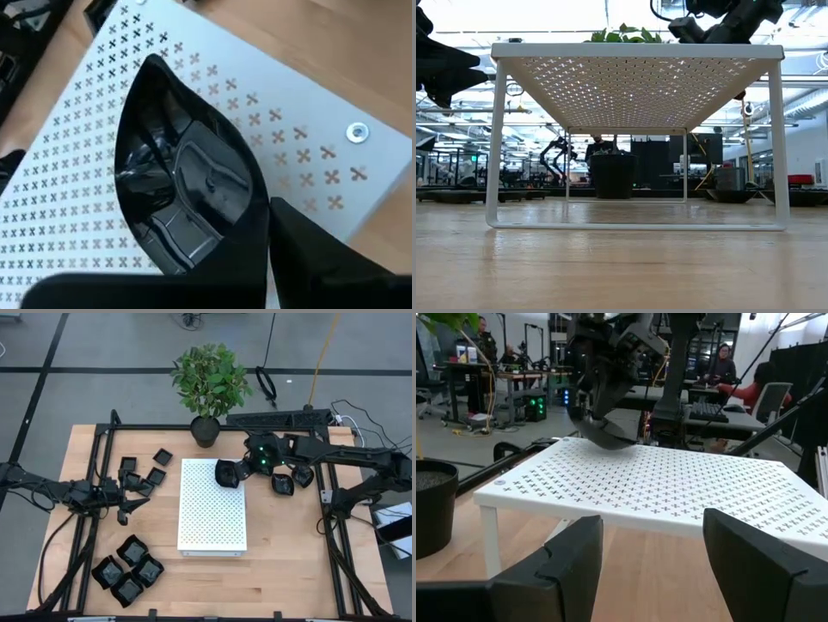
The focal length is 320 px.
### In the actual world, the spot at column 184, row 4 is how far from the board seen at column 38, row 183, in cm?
27.3 centimetres

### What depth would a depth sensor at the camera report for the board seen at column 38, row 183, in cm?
24.3 centimetres

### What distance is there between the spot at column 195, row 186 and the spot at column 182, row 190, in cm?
0.7 centimetres

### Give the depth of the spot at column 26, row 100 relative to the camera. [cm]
53.5 centimetres

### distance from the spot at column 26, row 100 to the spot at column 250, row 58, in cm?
48.7 centimetres

